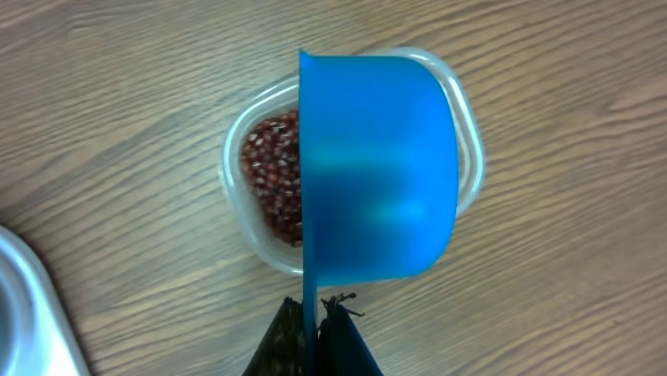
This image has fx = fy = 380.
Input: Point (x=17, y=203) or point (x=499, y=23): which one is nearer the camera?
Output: point (x=17, y=203)
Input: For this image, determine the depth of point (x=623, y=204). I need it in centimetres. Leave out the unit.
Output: 34.2
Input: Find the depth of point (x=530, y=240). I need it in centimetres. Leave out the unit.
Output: 32.9
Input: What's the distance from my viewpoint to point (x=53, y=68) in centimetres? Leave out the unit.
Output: 26.4
